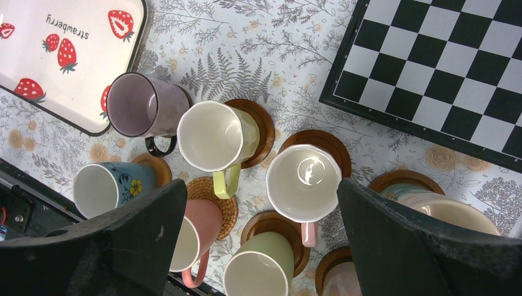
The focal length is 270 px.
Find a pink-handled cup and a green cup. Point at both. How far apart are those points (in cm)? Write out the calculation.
Pink-handled cup: pixel (303, 174), depth ≈ 35.9 cm
Green cup: pixel (260, 266), depth ≈ 35.5 cm
Gap in the image plane ≈ 13.6 cm
Depth gap = 35.9 - 35.5 = 0.4 cm
Distance = √(gap in the image plane² + depth gap²) = √(13.6² + 0.4²) = 13.6 cm
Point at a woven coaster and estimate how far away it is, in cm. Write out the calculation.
Position in the image: (200, 187)
Opposite edges: (197, 178), (233, 226)
Apparent size = √((233 - 197)² + (226 - 178)²) = 60 px
Physical size ≈ 9.9 cm
Depth = focal length · physical size / apparent size = 270 · 9.9 / 60 = 44.5 cm
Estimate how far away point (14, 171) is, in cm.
55.9
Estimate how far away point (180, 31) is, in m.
0.45
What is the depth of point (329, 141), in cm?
38.1
